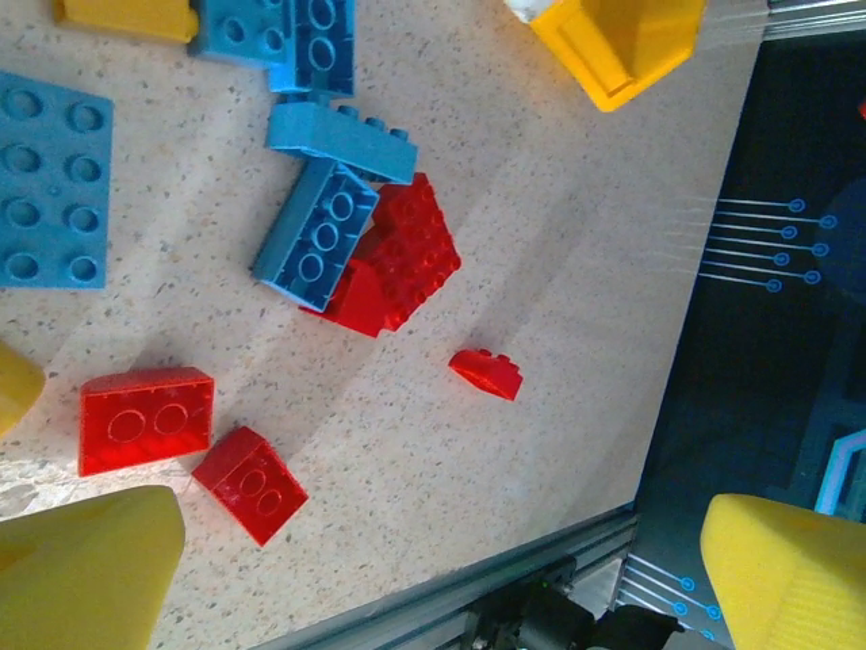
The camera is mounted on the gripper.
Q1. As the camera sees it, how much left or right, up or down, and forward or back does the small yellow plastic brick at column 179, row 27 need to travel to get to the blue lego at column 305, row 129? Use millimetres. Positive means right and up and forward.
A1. [37, -25, 31]

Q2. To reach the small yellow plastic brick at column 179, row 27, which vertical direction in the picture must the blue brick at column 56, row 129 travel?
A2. up

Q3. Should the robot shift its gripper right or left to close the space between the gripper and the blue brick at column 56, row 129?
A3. left

